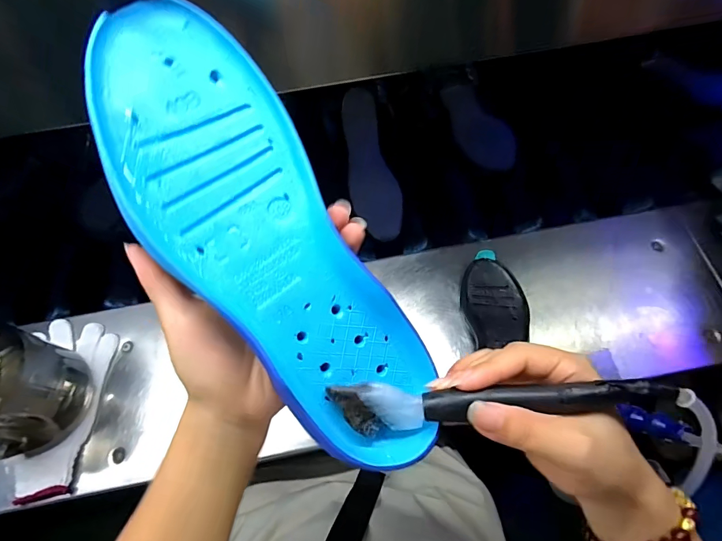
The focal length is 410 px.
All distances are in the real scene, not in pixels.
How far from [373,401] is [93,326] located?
20.26 inches

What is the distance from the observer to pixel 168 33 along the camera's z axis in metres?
0.215

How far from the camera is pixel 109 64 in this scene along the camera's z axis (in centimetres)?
20.2

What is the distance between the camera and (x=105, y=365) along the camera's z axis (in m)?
0.546

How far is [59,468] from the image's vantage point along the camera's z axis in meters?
0.484

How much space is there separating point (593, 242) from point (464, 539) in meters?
0.440

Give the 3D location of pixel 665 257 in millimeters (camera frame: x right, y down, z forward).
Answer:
(450, -19, 604)

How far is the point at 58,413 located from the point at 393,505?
0.420 metres

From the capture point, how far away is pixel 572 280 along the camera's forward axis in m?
0.574

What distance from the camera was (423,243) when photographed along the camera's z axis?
2.192 feet

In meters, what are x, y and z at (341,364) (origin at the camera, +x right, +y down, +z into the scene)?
(-0.011, 0.055, 0.236)

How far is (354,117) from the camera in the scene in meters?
0.688

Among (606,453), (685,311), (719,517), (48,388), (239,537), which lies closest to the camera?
(606,453)

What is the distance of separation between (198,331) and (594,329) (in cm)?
51.8

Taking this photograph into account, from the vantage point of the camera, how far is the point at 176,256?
8.24 inches

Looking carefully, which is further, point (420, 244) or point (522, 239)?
point (420, 244)

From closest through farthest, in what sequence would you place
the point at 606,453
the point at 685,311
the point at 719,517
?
the point at 606,453 → the point at 685,311 → the point at 719,517

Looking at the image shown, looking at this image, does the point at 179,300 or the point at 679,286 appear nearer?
the point at 179,300

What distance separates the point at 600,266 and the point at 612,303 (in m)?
0.056

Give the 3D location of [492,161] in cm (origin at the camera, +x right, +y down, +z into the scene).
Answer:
(19.5, -16.1, 60.8)

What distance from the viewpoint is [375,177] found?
671mm

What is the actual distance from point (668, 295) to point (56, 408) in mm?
824

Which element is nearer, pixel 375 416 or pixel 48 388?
pixel 375 416
